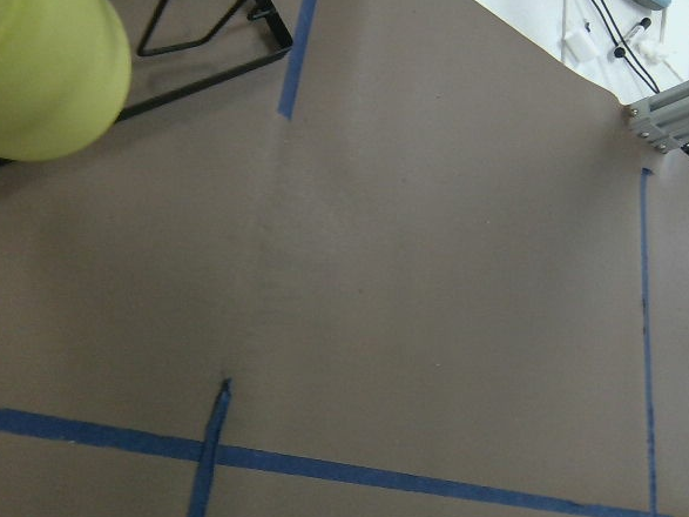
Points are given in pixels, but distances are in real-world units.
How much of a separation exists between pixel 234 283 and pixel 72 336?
0.087 meters

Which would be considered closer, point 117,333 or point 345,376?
point 117,333

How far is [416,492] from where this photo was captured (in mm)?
348

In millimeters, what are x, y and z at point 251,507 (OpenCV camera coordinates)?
(-49, 132, 292)

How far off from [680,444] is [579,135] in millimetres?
306

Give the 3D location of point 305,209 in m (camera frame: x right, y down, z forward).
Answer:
(-0.025, -0.031, 0.345)

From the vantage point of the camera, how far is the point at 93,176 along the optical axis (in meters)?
0.281

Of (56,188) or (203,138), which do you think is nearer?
(56,188)

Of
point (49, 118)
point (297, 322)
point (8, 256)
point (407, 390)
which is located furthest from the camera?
point (407, 390)

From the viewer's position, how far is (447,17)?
0.454 meters

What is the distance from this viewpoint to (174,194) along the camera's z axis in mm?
302

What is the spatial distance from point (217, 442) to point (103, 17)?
0.209 m

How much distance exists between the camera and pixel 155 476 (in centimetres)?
27.0

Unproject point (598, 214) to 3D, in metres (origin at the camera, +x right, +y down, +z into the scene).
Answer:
(0.238, -0.041, 0.514)

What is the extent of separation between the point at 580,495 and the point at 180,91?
1.351 feet

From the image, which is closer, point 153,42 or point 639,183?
point 153,42

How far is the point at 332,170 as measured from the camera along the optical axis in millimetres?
362

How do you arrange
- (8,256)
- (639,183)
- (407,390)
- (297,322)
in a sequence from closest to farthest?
(8,256) → (297,322) → (407,390) → (639,183)

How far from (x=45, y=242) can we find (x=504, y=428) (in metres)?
0.322

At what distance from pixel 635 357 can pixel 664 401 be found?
56 millimetres

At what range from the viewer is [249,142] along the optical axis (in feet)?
1.092

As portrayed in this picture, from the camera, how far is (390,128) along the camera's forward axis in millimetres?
396

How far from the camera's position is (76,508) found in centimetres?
25.0
